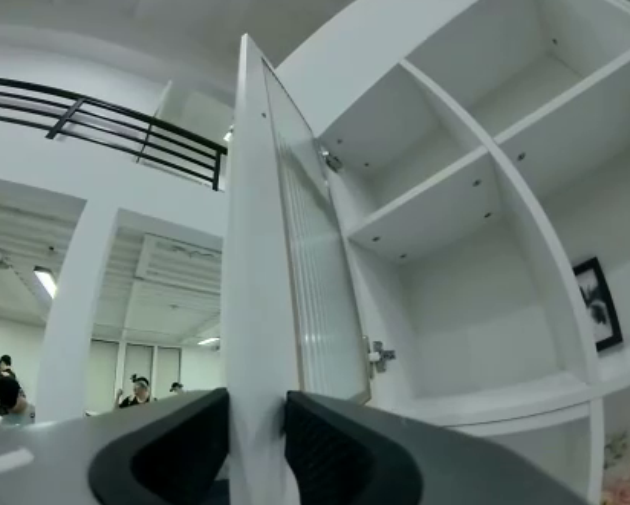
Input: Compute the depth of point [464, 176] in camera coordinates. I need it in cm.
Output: 33.3 cm.
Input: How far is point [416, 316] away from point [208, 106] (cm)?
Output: 366.1 cm.
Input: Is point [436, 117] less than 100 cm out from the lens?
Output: Yes.
